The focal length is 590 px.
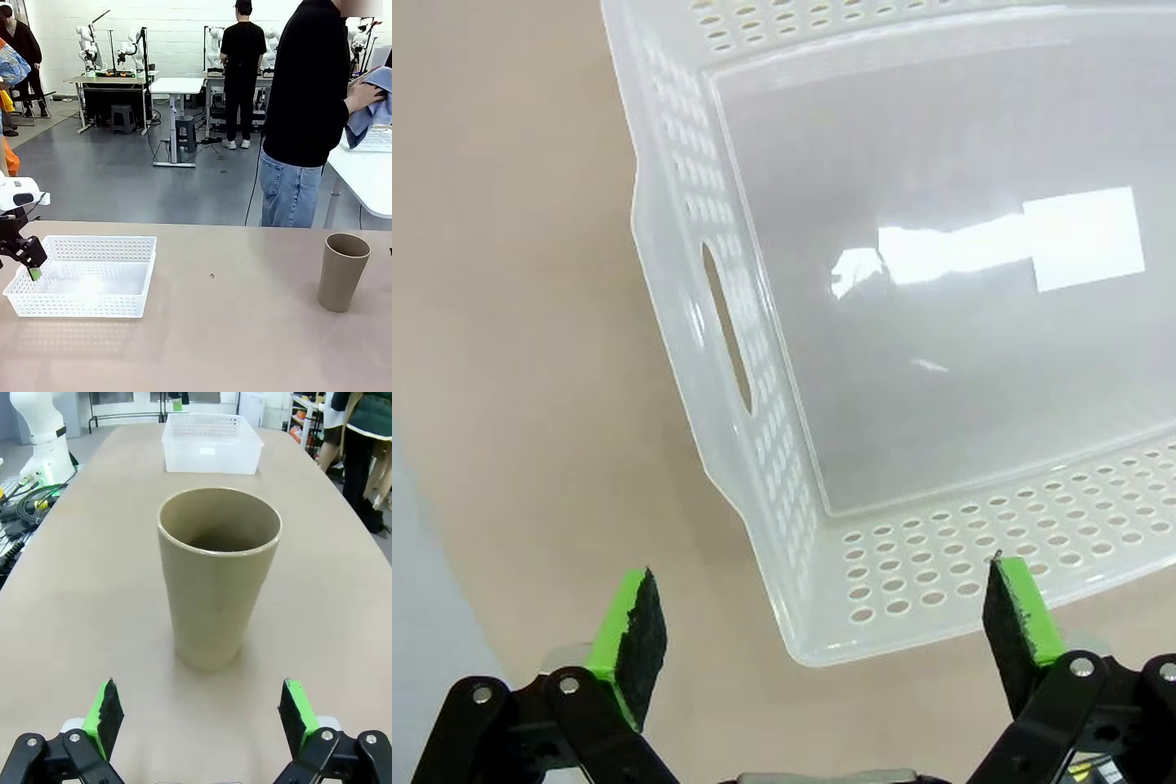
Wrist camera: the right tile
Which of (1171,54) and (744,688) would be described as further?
(744,688)

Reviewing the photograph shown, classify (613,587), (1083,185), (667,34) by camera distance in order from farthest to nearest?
(613,587) > (1083,185) > (667,34)

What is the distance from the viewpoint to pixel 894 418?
0.751 ft

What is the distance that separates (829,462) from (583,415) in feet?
0.338

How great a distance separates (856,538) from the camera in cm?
23.1

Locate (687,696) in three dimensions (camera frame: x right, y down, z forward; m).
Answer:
(-0.051, 0.155, 0.273)

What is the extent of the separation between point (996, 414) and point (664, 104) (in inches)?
6.55

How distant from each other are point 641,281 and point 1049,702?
19.5 cm

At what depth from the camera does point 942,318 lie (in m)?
0.218

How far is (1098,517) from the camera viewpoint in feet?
0.632

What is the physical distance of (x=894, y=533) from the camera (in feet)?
0.739

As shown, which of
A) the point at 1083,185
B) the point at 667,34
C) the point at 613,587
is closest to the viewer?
the point at 667,34

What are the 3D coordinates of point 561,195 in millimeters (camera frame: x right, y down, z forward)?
(-88, -78, 214)

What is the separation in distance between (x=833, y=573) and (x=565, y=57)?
0.740 feet

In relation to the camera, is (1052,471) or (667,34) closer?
(667,34)

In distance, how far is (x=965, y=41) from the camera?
0.620 ft

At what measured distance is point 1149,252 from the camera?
0.204 metres

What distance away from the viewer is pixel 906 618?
0.580 ft

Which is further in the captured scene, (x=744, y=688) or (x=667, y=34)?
(x=744, y=688)

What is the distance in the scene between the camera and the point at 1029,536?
19.6cm

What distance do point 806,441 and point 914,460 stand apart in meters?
0.044

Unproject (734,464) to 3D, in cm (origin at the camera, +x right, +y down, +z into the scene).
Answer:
(-1.4, 2.0, 16.2)

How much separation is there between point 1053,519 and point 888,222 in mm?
126
